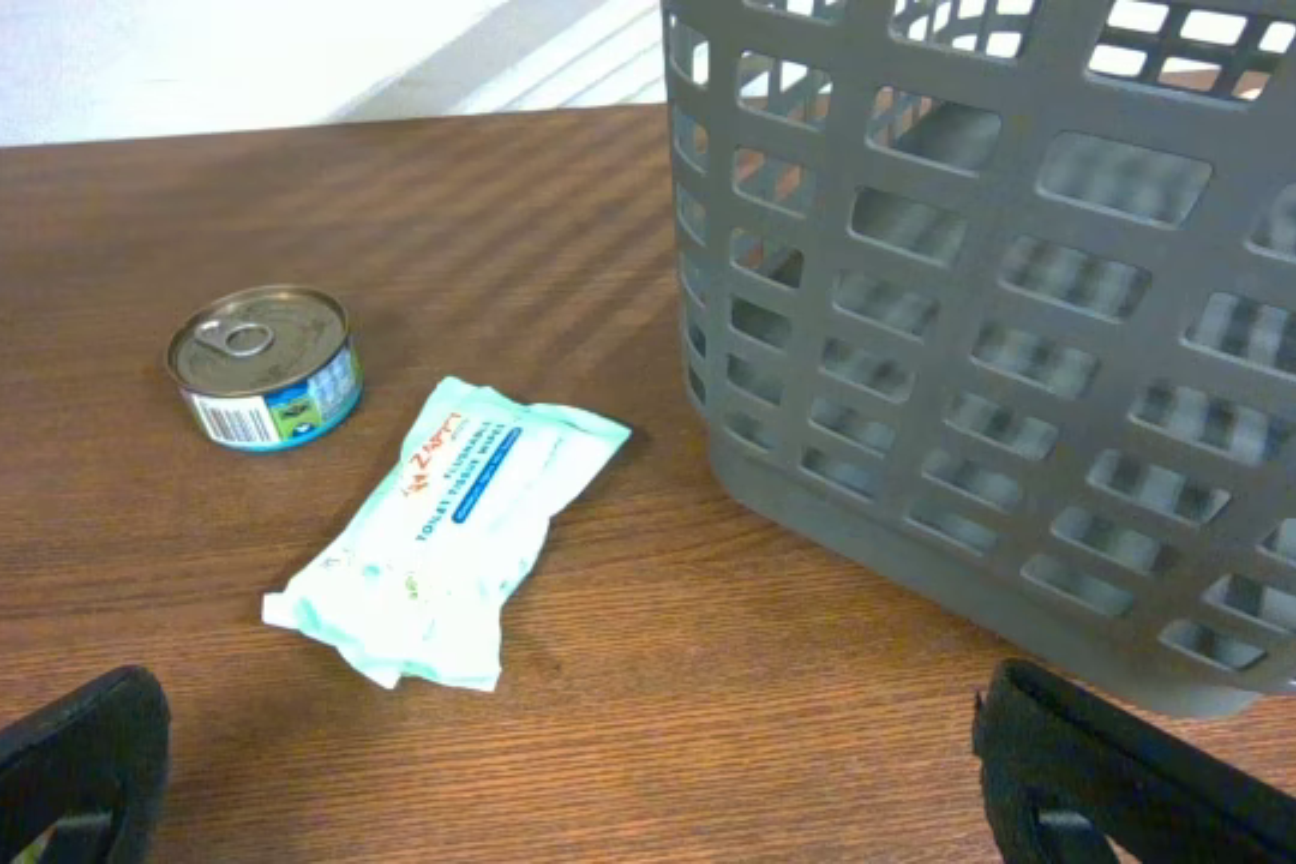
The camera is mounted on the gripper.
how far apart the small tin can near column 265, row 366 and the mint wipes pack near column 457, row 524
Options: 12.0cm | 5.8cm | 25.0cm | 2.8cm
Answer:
12.0cm
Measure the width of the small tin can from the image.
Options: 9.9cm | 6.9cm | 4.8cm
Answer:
6.9cm
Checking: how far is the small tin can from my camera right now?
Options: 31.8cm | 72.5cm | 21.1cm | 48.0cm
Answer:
31.8cm
